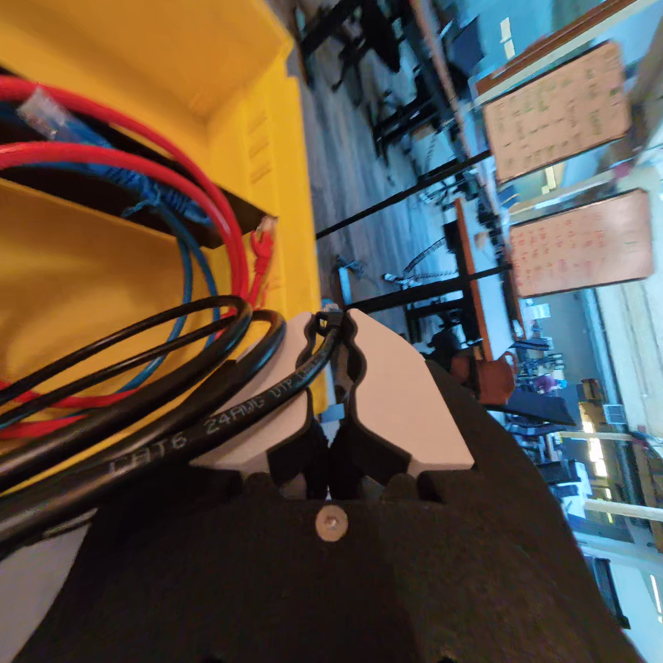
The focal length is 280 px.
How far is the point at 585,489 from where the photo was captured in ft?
11.677

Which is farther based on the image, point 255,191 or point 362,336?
point 255,191

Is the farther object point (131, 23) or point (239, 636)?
point (131, 23)

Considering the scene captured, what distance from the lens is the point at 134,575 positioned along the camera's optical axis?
0.142ft

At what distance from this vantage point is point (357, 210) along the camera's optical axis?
2.113 m

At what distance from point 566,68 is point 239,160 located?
1.112 meters

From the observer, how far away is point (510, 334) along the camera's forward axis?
6.386 feet

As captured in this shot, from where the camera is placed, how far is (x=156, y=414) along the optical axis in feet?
0.575

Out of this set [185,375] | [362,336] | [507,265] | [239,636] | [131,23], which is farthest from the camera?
[507,265]

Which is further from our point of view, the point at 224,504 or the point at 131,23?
the point at 131,23

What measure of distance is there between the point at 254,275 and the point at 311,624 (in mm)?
197

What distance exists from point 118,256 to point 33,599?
18.2 centimetres

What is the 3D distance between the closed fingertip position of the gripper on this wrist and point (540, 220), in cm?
103.7

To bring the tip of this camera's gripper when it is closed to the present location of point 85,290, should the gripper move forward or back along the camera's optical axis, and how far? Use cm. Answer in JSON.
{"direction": "forward", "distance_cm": 1.9}

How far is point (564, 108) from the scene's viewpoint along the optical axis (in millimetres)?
818

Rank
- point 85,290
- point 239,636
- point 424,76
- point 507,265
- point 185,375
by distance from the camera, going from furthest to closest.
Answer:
point 424,76
point 507,265
point 85,290
point 185,375
point 239,636

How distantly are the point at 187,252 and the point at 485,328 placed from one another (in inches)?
51.10

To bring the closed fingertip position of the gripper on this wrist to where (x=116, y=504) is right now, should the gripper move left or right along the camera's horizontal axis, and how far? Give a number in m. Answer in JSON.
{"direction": "left", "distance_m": 0.043}

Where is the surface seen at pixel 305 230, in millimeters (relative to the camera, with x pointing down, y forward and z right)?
(-69, 189, -18)

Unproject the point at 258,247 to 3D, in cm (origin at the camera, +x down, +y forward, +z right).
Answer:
(-5.8, 19.2, -5.1)

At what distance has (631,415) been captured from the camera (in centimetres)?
452.5

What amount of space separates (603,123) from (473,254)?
0.547 metres

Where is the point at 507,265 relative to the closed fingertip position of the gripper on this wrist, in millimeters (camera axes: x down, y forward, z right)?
(-232, 861, 636)

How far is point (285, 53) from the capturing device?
21.7 centimetres

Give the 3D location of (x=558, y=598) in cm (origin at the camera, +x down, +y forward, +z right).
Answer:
(4.0, 4.2, 3.4)

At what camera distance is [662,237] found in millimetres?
4123

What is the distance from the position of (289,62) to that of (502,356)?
217.1 centimetres
